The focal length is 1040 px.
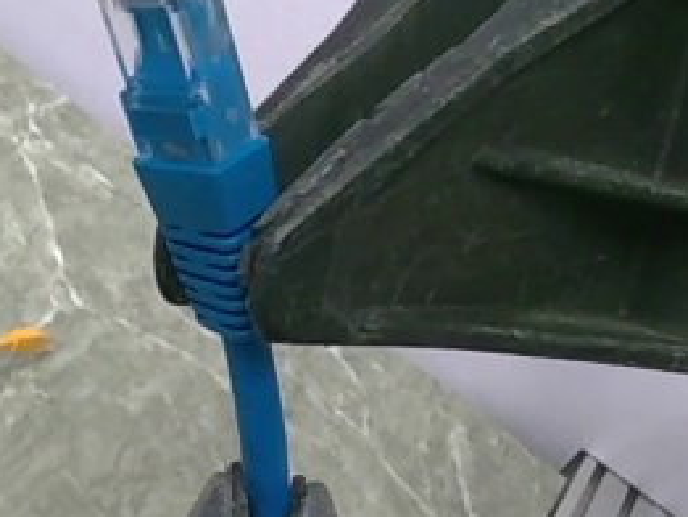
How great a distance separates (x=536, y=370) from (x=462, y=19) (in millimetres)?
645

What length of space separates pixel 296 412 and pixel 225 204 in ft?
1.832

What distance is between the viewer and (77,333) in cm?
62.2

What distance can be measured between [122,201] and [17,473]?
278mm

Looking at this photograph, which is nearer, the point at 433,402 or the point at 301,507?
the point at 301,507

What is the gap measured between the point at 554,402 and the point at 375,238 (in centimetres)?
68.2

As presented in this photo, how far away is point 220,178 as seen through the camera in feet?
0.358

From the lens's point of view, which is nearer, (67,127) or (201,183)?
(201,183)

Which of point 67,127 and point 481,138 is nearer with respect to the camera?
point 481,138

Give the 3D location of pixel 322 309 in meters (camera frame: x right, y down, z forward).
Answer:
(-0.002, 0.006, 0.115)

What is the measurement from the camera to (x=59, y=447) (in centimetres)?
54.6

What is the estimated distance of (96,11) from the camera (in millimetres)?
825

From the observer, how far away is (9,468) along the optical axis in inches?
20.47

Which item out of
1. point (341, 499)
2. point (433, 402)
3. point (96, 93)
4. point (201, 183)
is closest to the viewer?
point (201, 183)

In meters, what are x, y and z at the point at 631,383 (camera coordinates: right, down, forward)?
(0.207, 0.091, 0.743)

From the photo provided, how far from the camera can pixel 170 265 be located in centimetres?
12.5

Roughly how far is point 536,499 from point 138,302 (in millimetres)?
303

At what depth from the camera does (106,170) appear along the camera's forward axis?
0.777 metres

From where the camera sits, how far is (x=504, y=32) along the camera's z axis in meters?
0.128

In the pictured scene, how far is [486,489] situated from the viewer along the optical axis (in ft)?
2.259

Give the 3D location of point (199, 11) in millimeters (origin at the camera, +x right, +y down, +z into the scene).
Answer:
(-14, -24, 103)

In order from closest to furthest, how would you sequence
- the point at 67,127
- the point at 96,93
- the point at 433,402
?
the point at 433,402
the point at 67,127
the point at 96,93
